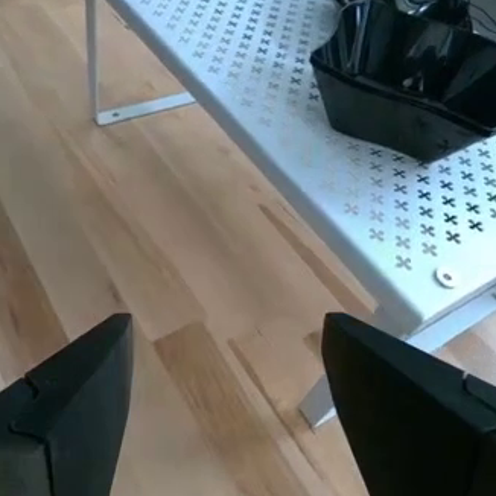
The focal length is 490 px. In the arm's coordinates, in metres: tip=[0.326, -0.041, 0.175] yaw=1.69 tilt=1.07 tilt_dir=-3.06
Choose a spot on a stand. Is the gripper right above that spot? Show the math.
Stand: pixel (408, 201)
Where the gripper would land: below the image
Error right in the image ≈ 0.093 m
Error up in the image ≈ 0.103 m
Image right, in the arm's axes = (cos(yaw), sin(yaw)) = (cos(1.69), sin(1.69)) = (-0.119, 0.993)
Image up, in the arm's axes = (-sin(yaw), cos(yaw)) = (-0.993, -0.119)
Move = error right · image right + error up · image up = 0.093 · (-0.119, 0.993) + 0.103 · (-0.993, -0.119) = (-0.113, 0.080) m
New position = tip + move = (0.326, -0.041) + (-0.113, 0.080) = (0.213, 0.039) m
Distance to move = √((-0.113)² + 0.080²) = 0.138 m
Lined up (within 0.02 m)? 0.138 ≥ 0.02, so no
